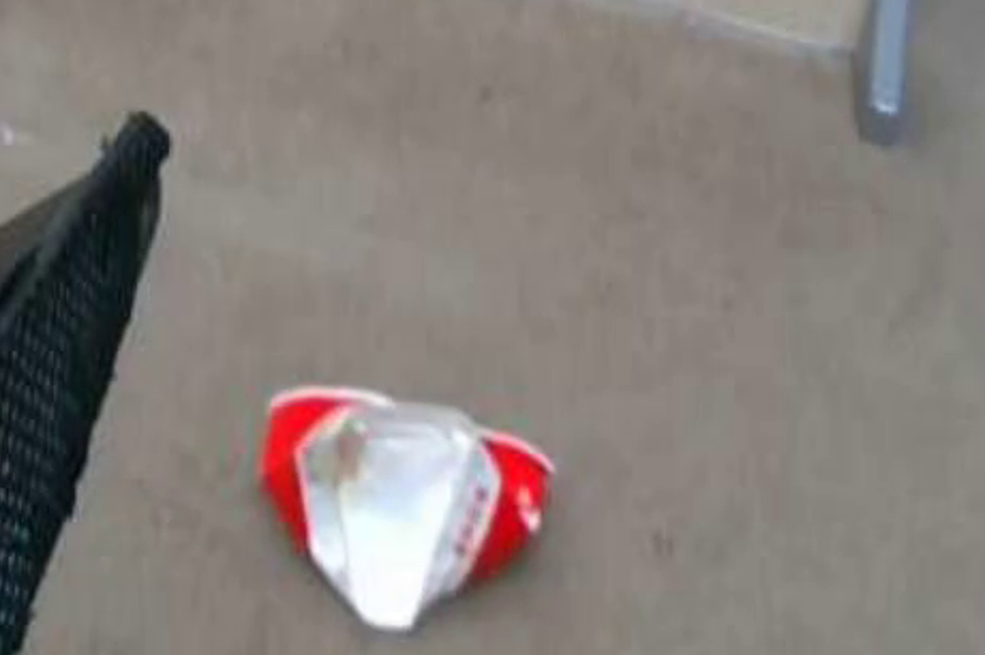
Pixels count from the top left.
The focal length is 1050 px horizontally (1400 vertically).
In the real world, the longest dimension of the red-and-white wrapper is about 6 inches.
The estimated depth of the red-and-white wrapper from the camera is 22 inches.
